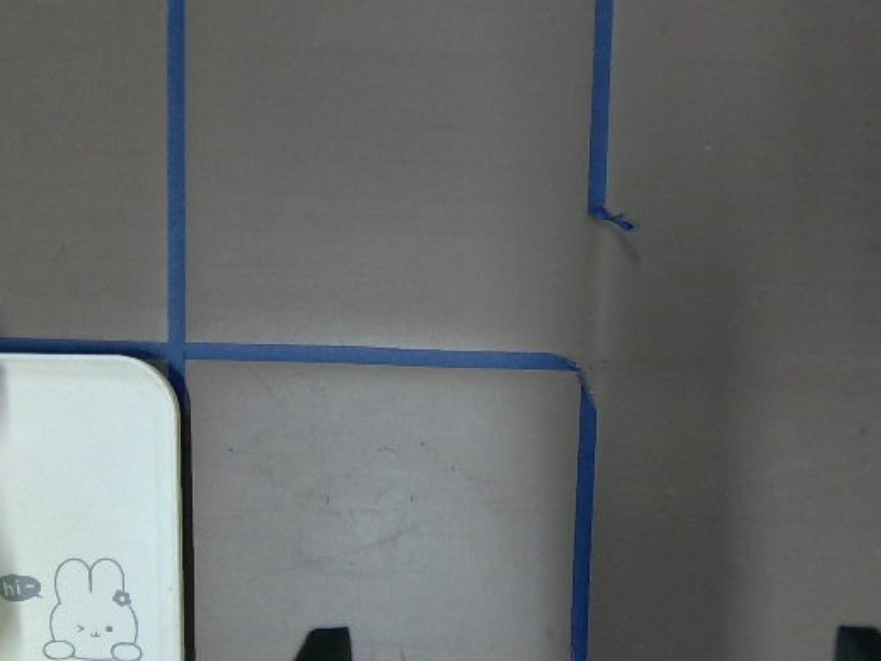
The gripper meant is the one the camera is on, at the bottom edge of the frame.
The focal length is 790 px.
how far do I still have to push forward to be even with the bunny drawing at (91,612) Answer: 29.7cm or so.
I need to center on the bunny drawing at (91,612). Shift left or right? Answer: The answer is left.
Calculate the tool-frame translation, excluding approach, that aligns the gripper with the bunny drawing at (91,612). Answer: Move 28.3cm to the left and 12.9cm down.
